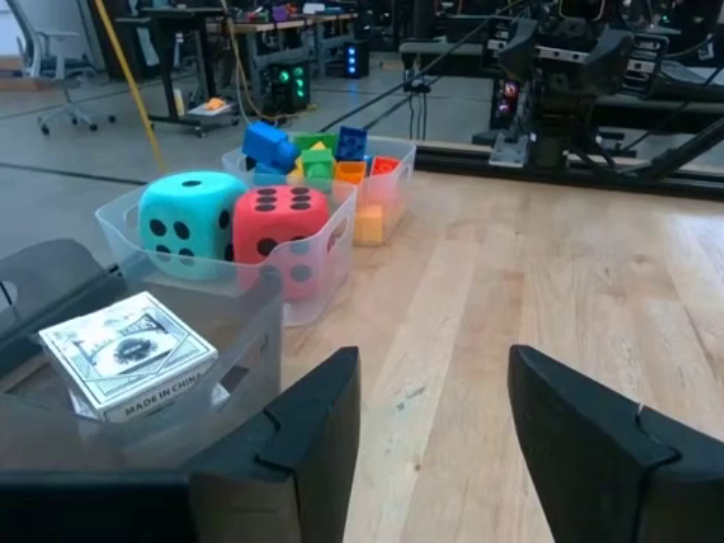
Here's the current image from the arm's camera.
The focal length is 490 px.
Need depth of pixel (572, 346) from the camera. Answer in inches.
14.8 inches
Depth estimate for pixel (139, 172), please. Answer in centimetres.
312.8 centimetres
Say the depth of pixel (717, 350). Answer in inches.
14.3 inches
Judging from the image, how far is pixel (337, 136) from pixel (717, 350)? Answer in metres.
0.432 metres
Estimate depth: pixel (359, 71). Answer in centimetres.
525.1 centimetres
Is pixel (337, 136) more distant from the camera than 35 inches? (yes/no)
no
